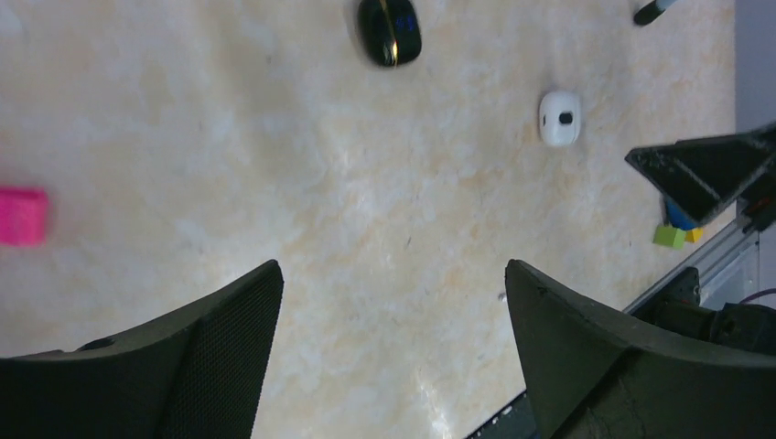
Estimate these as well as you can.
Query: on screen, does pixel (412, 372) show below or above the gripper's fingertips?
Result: below
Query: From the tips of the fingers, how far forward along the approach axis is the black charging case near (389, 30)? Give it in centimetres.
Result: about 20.1 centimetres
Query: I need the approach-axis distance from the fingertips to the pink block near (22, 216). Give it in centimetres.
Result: about 5.2 centimetres
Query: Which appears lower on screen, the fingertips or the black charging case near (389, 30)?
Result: the fingertips
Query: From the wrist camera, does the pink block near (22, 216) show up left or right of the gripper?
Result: left
